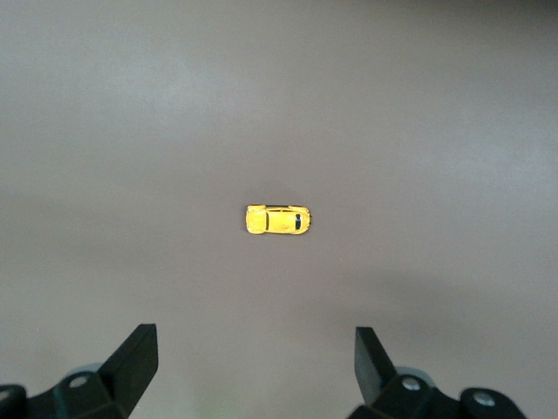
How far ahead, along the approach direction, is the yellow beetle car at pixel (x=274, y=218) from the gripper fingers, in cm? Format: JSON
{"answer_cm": 38.4}
